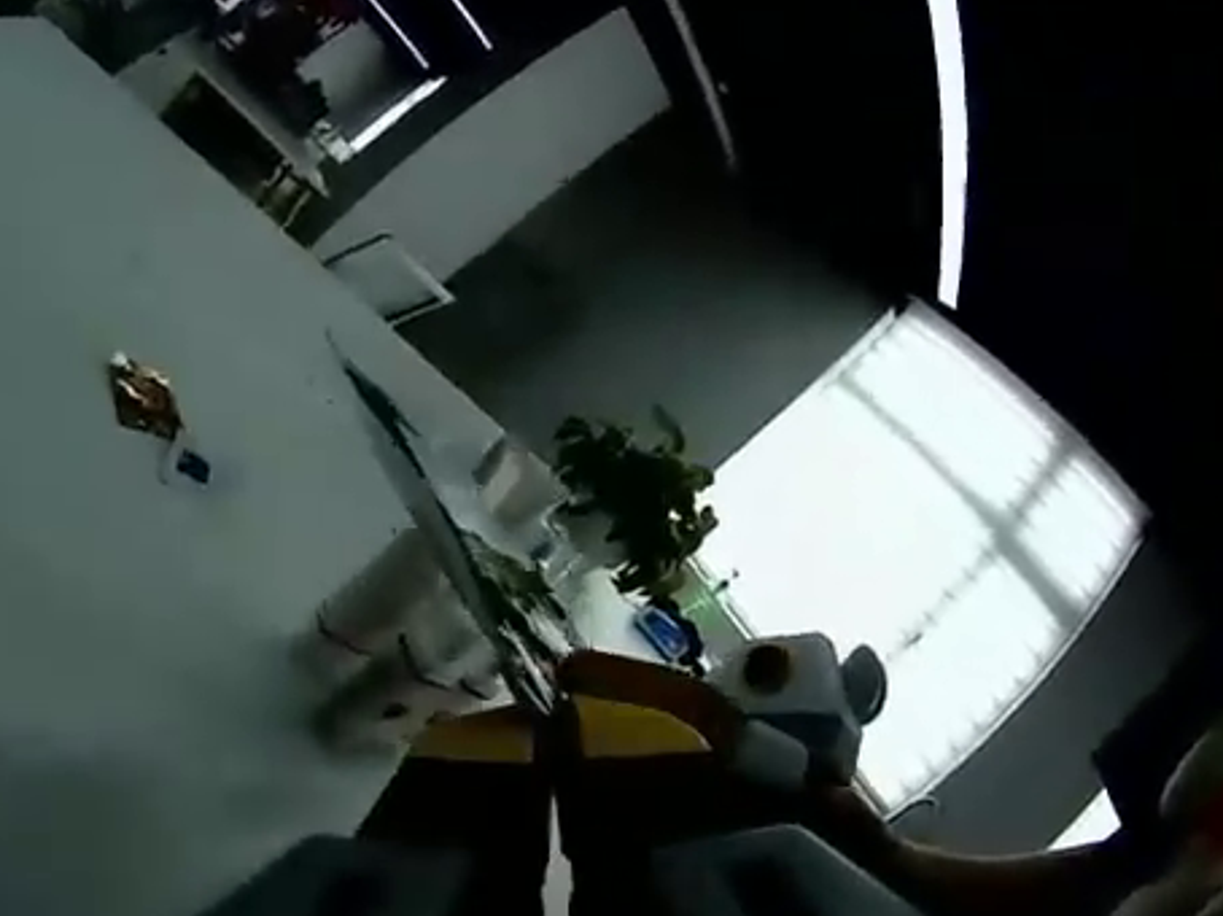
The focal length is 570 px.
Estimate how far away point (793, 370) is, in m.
2.638
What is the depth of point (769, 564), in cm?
235.0
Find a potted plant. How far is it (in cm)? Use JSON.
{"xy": [629, 494], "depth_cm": 102.8}
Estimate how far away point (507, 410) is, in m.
3.258
